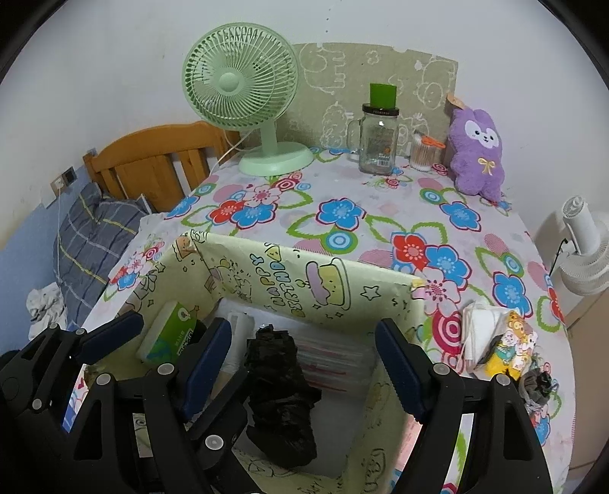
What's the camera's distance to point 391,177? [inches] Just the number.
Answer:
16.9
how far away is point 394,68 from the camera in this shot
[inches] Just the number.
Answer:
14.2
How far does the camera sit from point 221,74? [inches] Just the number.
Answer:
10.6
Guess how far point 198,407 is from the lens. [inches] Just the number.
Answer:
2.6
please estimate depth for point 180,347
[inches] Just the number.
Answer:
5.9
Report the depth value at point 459,228. [inches] Just the number.
Answer:
12.3
